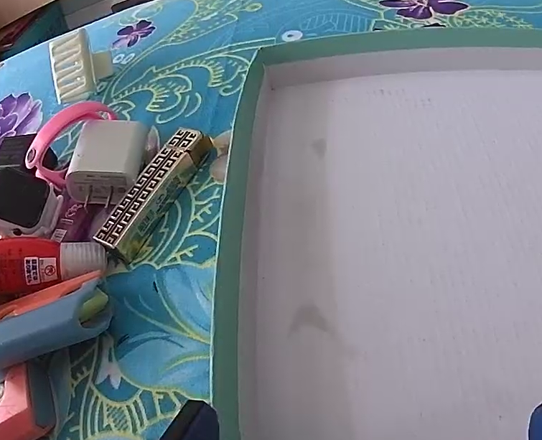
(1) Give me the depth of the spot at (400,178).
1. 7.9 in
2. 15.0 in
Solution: 1
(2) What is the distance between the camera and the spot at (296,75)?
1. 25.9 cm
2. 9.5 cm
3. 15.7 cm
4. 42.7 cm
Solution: 1
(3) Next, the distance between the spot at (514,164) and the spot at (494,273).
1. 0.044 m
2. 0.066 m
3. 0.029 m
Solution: 2
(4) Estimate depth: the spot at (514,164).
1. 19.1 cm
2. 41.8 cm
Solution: 1
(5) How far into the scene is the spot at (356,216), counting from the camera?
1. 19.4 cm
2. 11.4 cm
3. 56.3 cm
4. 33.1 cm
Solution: 1
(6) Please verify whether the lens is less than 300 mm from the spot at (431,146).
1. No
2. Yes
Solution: 2
